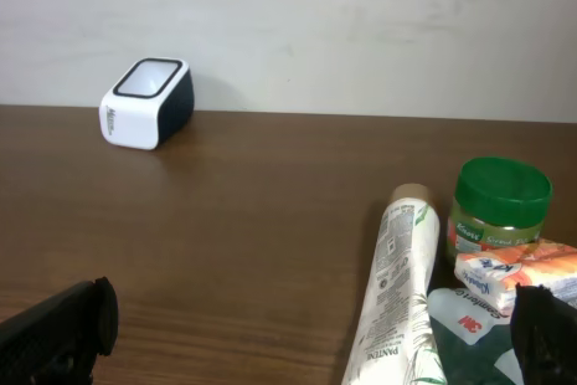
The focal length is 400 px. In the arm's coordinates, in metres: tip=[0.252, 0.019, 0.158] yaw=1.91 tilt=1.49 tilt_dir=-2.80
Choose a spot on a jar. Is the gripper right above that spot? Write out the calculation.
Jar: pixel (503, 188)
Spot straight below the gripper: below the image
Offset right in the image ≈ 0.143 m
Offset up in the image ≈ 0.183 m
Image right, in the arm's axes = (cos(yaw), sin(yaw)) = (cos(1.91), sin(1.91)) = (-0.333, 0.943)
Image up, in the arm's axes = (-sin(yaw), cos(yaw)) = (-0.943, -0.333)
Move = offset right × image right + offset up × image up = 0.143 × (-0.333, 0.943) + 0.183 × (-0.943, -0.333) = (-0.220, 0.074) m
Goal = tip + move = (0.252, 0.019) + (-0.220, 0.074) = (0.032, 0.093) m
Distance to move = √((-0.220)² + 0.074²) = 0.232 m
Lined up (within 0.02 m)? 0.232 ≥ 0.02, so no
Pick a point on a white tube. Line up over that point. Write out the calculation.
White tube: pixel (393, 359)
Spot straight below the gripper: below the image
Offset right in the image ≈ 0.045 m
Offset up in the image ≈ 0.070 m
Image right, in the arm's axes = (cos(yaw), sin(yaw)) = (cos(1.91), sin(1.91)) = (-0.333, 0.943)
Image up, in the arm's axes = (-sin(yaw), cos(yaw)) = (-0.943, -0.333)
Move = offset right × image right + offset up × image up = 0.045 × (-0.333, 0.943) + 0.070 × (-0.943, -0.333) = (-0.081, 0.019) m
Goal = tip + move = (0.252, 0.019) + (-0.081, 0.019) = (0.171, 0.038) m
Distance to move = √((-0.081)² + 0.019²) = 0.083 m
Already lined up (within 0.02 m)? 0.083 ≥ 0.02, so no
